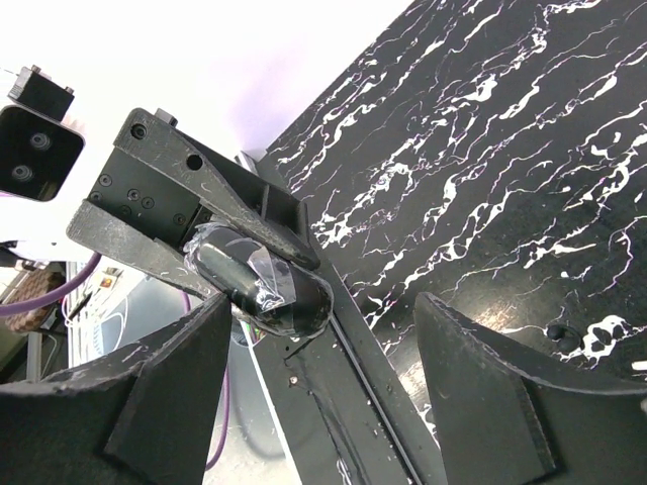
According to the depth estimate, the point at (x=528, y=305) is 38.2 cm from the camera.
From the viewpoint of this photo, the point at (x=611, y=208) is 37.0 cm away.
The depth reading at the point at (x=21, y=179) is 19.3 cm.
